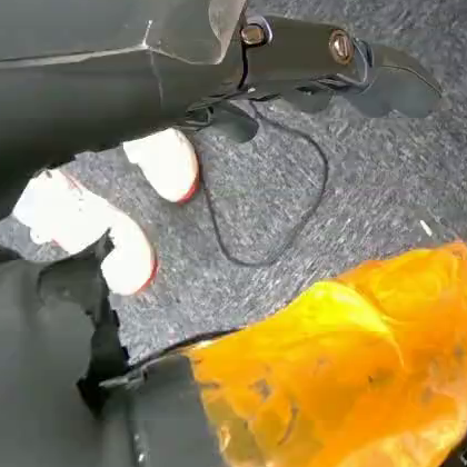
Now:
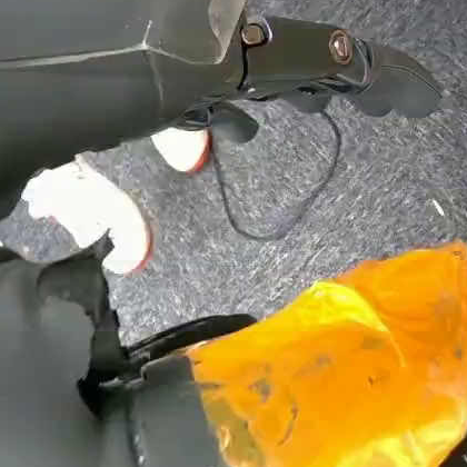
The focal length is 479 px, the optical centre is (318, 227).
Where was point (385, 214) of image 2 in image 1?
[374, 236]
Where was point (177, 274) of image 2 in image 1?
[170, 304]
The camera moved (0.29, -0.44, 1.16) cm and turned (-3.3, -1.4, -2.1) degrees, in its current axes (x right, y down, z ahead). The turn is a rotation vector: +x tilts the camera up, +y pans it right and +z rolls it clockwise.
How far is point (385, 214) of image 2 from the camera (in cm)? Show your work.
Same point in image 1: (374, 236)
Lens distortion: small
Without the rotation = (374, 236) rotated by (3.3, 1.4, 2.1) degrees = (386, 211)
Disparity in y = 211 - 214 = -3 px, too small to triangulate
Depth ~ 65.1 cm
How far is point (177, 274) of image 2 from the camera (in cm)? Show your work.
Same point in image 1: (170, 304)
Lens distortion: small
Without the rotation = (170, 304) rotated by (3.3, 1.4, 2.1) degrees = (182, 270)
Disparity in x = 182 - 177 = 5 px, too small to triangulate
Depth ~ 79.9 cm
